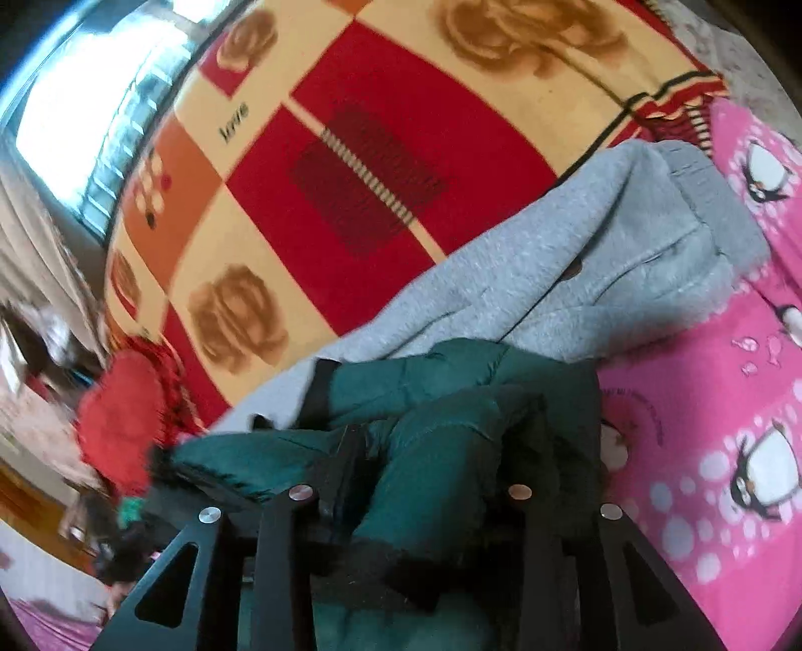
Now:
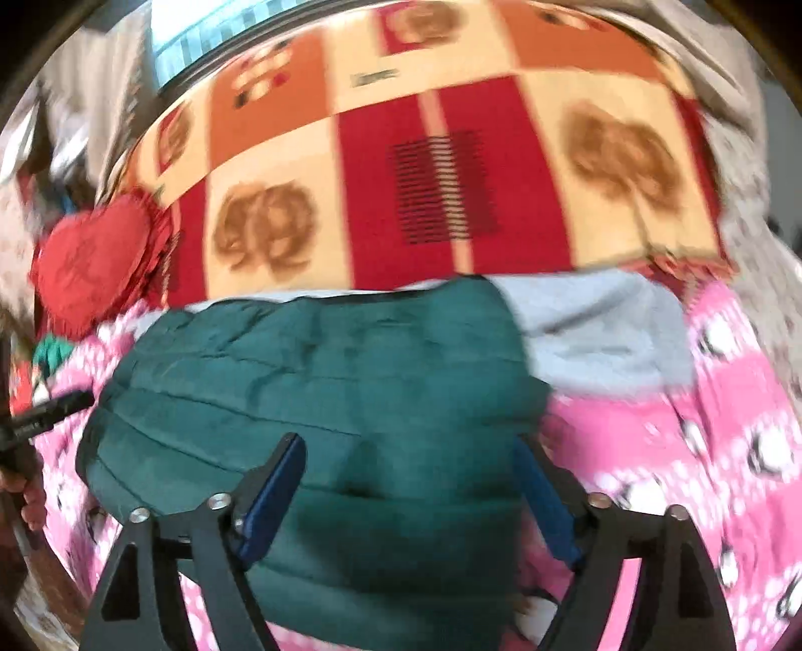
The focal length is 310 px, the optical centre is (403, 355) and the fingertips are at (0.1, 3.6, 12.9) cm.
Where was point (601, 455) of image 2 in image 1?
[699, 424]
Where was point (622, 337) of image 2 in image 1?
[656, 233]
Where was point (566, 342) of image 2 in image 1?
[596, 279]
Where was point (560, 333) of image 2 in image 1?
[580, 269]
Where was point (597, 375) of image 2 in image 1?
[656, 303]
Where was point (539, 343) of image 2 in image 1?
[564, 300]
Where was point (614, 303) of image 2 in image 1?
[621, 192]
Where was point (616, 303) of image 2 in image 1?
[623, 191]
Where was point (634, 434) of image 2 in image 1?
[730, 366]
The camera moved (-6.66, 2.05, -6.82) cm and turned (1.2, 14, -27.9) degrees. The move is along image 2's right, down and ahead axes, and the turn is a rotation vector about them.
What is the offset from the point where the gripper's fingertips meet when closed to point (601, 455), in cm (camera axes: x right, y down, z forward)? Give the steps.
Match in image 1: (699, 424)
Lens distortion: too large to triangulate
Estimated depth ≈ 20.2 cm
Right of the camera ≈ 15.9 cm
Down from the camera ≈ 8.0 cm
Offset = (right, down, depth) - fingertips = (15.9, 8.0, 20.2) - (0.1, 3.6, 12.9) = (15.8, 4.4, 7.3) cm
If I closed now, would that point be between the fingertips? no
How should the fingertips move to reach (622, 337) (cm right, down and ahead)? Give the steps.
Match in image 1: (656, 233)
Lens distortion: too large to triangulate
Estimated depth ≈ 25.6 cm
Right of the camera ≈ 22.2 cm
Down from the camera ≈ -1.8 cm
Offset = (right, down, depth) - fingertips = (22.2, -1.8, 25.6) - (0.1, 3.6, 12.9) = (22.1, -5.4, 12.7) cm
If I closed now, would that point be between the fingertips? no
